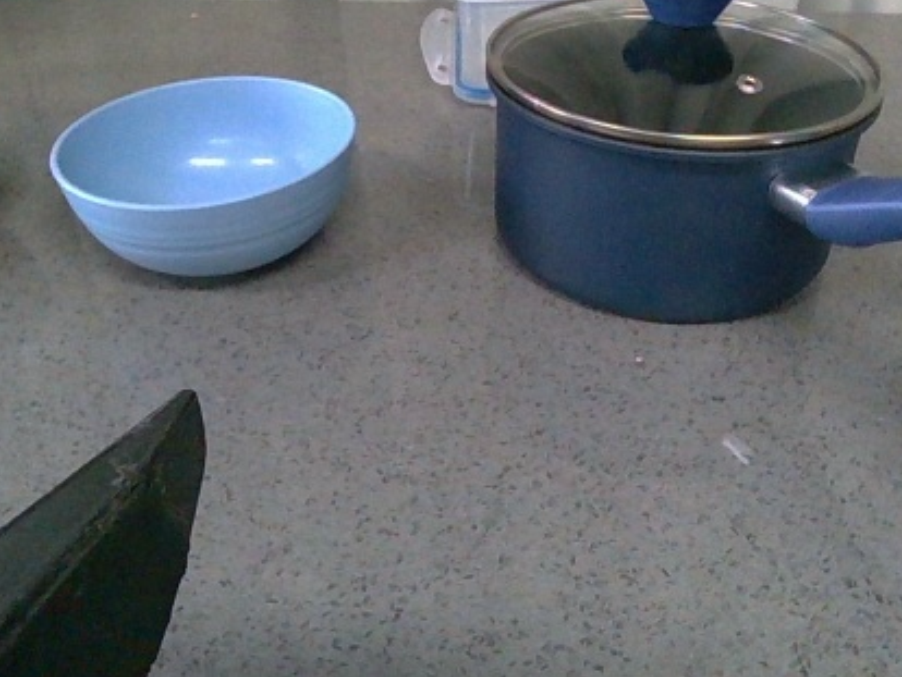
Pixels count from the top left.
Ignoring sideways offset, the blue bowl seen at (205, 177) is ahead of the fingertips along the approach axis by 12.7 in.
The side-to-side move that centers the gripper on the blue bowl is 5.8 in left.
